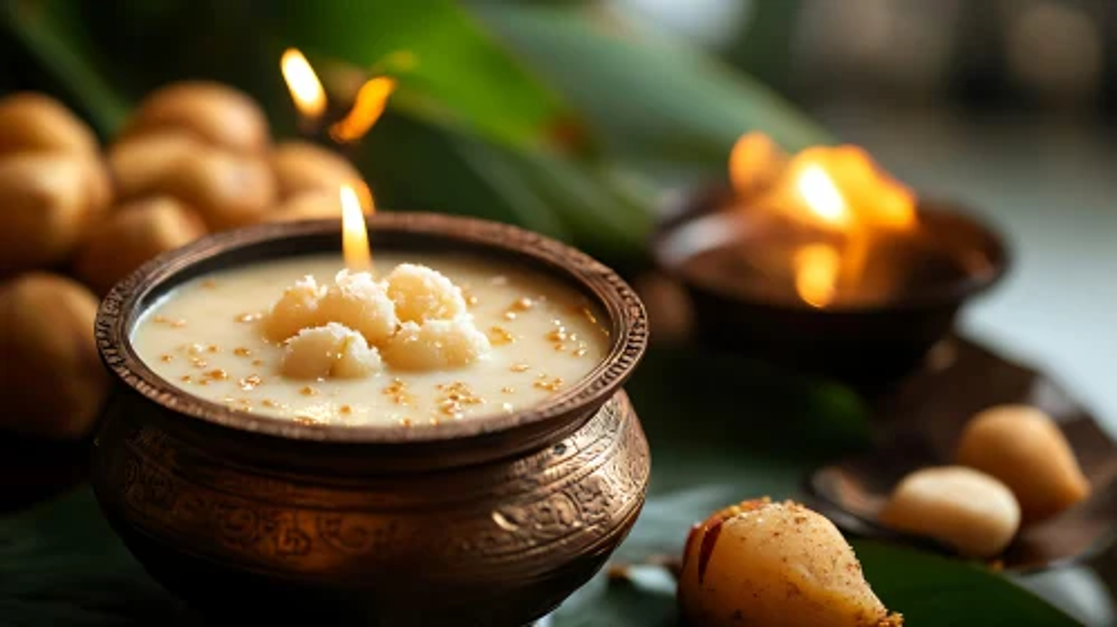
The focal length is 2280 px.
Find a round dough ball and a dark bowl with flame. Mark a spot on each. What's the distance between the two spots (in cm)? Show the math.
Round dough ball: pixel (195, 178), depth: about 63.8 cm
Dark bowl with flame: pixel (845, 321), depth: about 64.8 cm
Gap in the image plane: about 18.7 cm
Depth gap = 64.8 - 63.8 = 1.0 cm
Total distance = sqrt(gap in the image plane^2 + depth gap^2) = sqrt(18.7^2 + 1.0^2) = 18.7 cm
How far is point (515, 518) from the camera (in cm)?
47.9
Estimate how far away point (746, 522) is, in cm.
51.5
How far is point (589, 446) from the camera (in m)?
0.495
